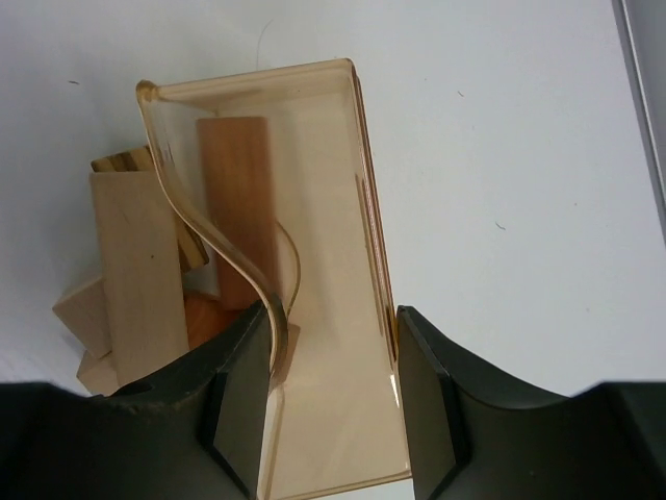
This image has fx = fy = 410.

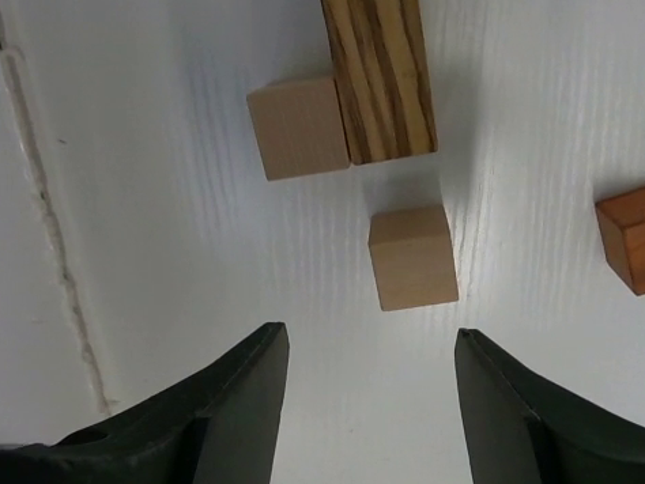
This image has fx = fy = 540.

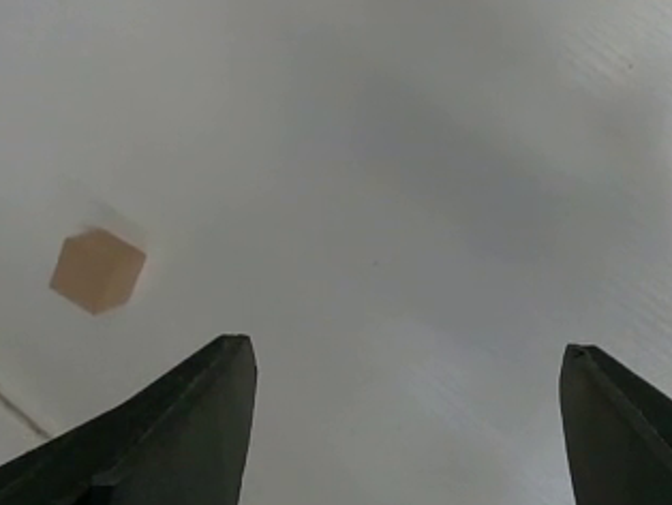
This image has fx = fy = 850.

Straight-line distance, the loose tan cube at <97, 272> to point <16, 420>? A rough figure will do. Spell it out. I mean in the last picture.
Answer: five inches
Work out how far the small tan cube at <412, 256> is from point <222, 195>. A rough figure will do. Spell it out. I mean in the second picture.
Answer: three inches
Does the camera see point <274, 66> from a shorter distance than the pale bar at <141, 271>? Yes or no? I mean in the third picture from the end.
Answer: no
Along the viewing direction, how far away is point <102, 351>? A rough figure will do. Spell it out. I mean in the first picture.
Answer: seven inches
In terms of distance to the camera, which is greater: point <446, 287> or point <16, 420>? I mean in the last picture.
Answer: point <16, 420>
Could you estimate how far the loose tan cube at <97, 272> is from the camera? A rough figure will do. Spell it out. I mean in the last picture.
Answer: seventeen inches
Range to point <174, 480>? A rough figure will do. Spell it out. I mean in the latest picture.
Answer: four inches
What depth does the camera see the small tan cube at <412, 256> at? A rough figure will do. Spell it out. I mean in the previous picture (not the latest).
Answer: seven inches
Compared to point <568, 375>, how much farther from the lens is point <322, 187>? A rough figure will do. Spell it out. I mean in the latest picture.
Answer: eleven inches
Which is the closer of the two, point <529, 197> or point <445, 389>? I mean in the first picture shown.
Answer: point <445, 389>
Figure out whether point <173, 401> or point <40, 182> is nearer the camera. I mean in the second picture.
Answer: point <173, 401>
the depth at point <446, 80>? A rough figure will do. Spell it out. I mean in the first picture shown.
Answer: eleven inches
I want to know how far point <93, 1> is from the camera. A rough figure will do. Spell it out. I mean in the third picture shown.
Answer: seventeen inches
